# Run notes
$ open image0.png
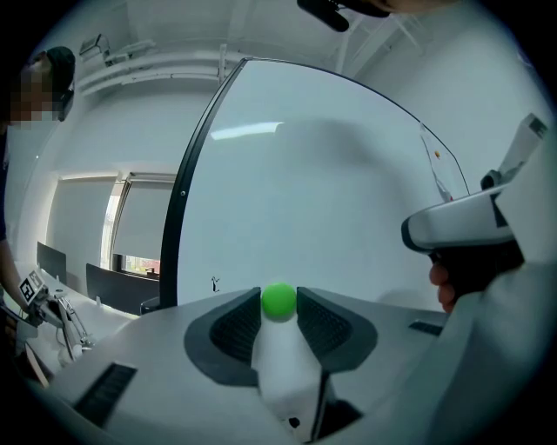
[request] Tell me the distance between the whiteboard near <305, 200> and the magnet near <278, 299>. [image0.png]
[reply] 9.8 cm.
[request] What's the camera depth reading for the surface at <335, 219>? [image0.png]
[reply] 13.6 cm.
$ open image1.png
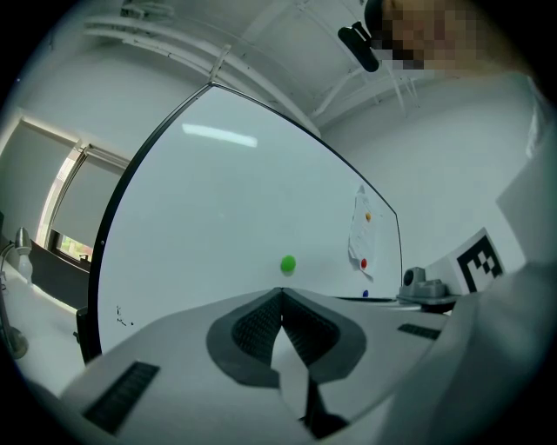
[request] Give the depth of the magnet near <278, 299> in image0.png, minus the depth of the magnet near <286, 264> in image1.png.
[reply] -13.0 cm.
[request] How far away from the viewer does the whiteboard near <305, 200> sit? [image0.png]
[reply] 13.6 cm.
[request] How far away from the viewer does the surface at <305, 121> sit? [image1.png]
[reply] 120.5 cm.
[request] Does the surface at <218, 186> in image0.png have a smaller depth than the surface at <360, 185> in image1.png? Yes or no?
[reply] Yes.
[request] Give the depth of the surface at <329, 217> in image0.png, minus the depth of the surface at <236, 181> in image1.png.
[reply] -8.3 cm.
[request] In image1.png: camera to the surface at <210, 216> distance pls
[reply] 18.5 cm.
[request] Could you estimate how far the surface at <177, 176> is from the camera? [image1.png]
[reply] 16.9 cm.
